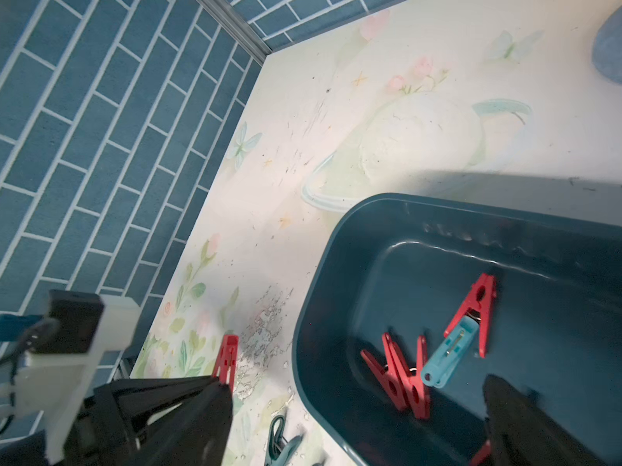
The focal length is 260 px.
- Give me the side offset to the red clothespin near [474, 308], measured from the fingertips. Answer in metres. Use a full sentence.
- The side offset from the fingertips to the red clothespin near [474, 308] works out to 0.093 meters to the right.
- my fingertips and the light blue clothespin near [441, 366]: how far apart? Answer in metres. Use a full sentence.
- The distance from the fingertips to the light blue clothespin near [441, 366] is 0.122 meters.
- how far ahead along the gripper direction is the red clothespin near [474, 308]
Answer in metres. Use a full sentence.
- The red clothespin near [474, 308] lies ahead of the gripper tips, along the gripper axis, by 0.095 meters.
